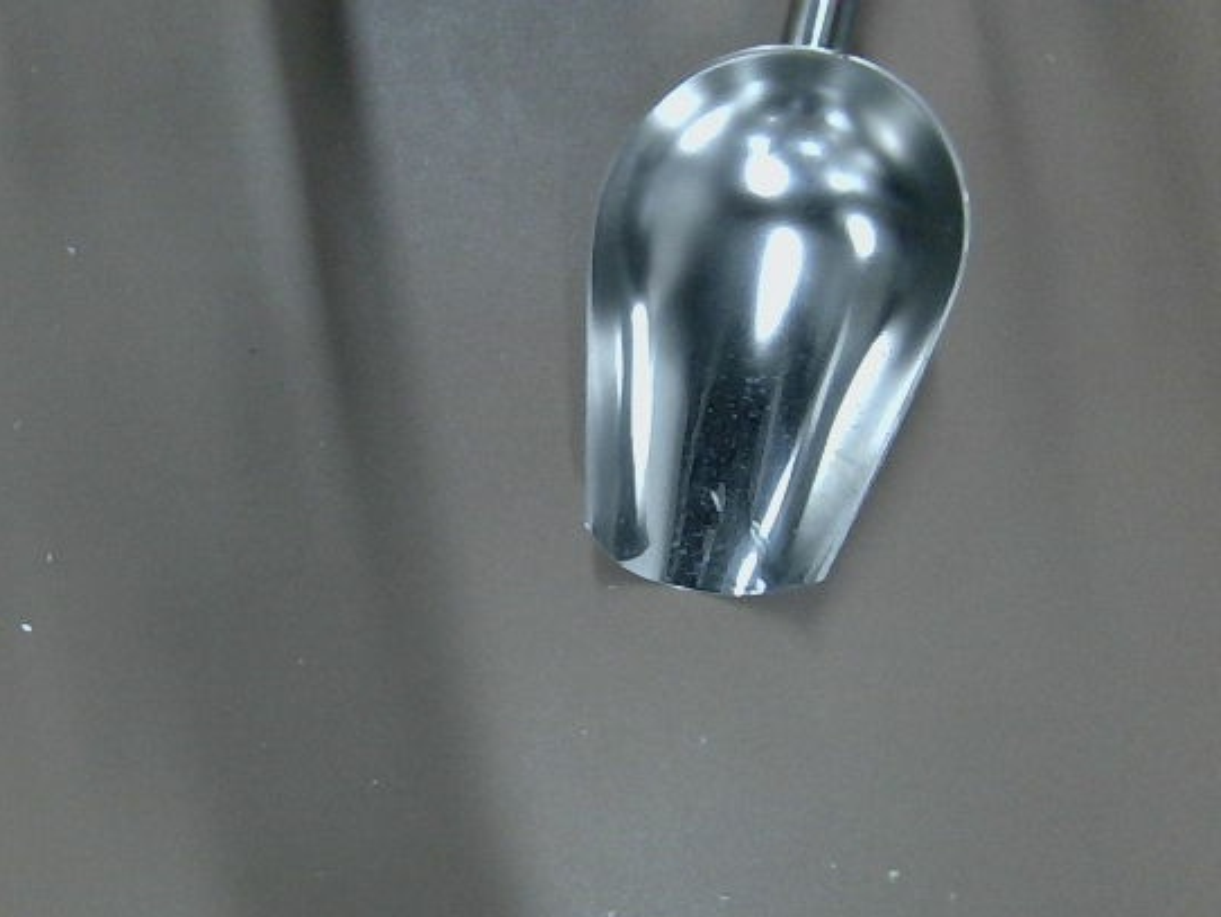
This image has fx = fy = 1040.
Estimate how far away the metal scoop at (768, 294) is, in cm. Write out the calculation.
Physical size ≈ 9.5 cm
Opposite edges: (594, 259), (941, 329)
Size in the image = √((941 − 594)² + (329 − 259)²) = 354 px
Distance from the camera = focal length × physical size ÷ size in the image = 1040 × 9.5 ÷ 354 = 27.9 cm
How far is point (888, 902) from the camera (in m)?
0.312
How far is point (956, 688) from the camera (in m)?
0.309
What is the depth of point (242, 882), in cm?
32.4
